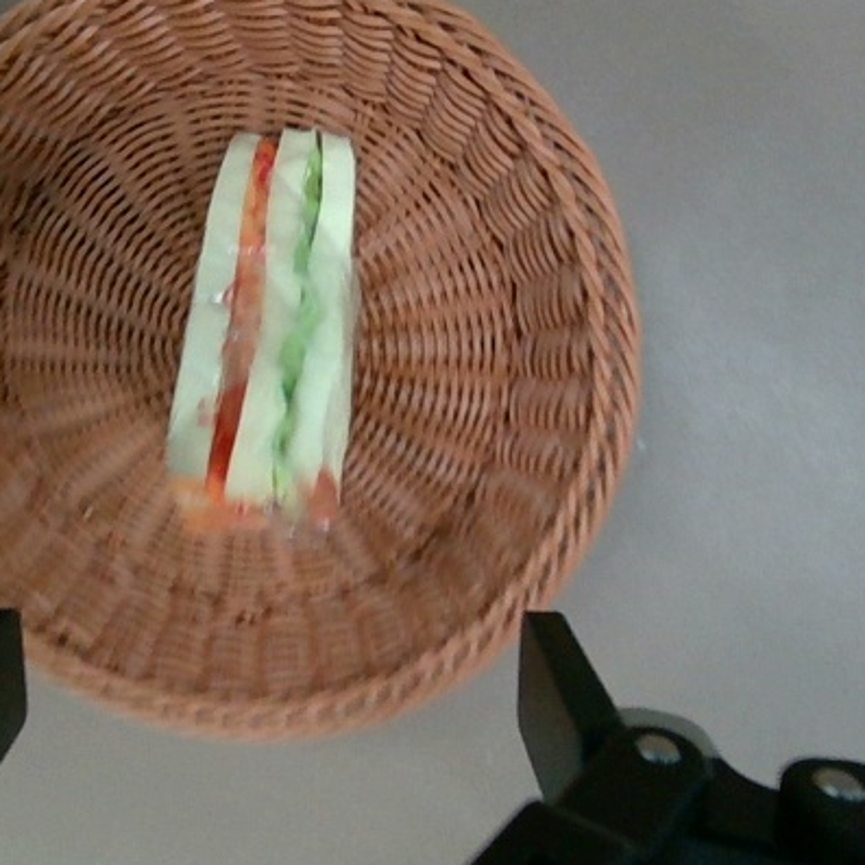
To centre the basket at pixel (31, 256) in the photo, should the camera be panned left or right?

left

Should a centred tool travel away from or towards the left side of the frame to grab the basket at pixel (31, 256)?

towards

